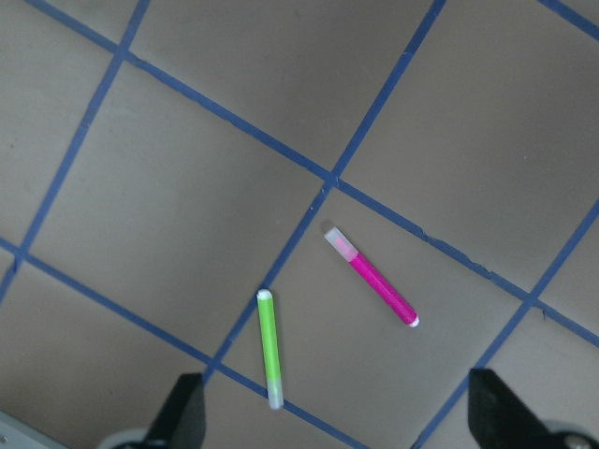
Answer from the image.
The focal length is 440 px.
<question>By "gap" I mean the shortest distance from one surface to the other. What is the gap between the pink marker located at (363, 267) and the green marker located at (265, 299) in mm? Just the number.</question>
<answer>80</answer>
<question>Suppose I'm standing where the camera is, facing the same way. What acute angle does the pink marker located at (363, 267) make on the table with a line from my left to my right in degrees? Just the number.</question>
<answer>47</answer>
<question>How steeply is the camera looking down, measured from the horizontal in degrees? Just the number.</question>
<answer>79</answer>
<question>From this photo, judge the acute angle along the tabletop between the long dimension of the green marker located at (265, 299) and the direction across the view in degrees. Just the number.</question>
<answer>85</answer>
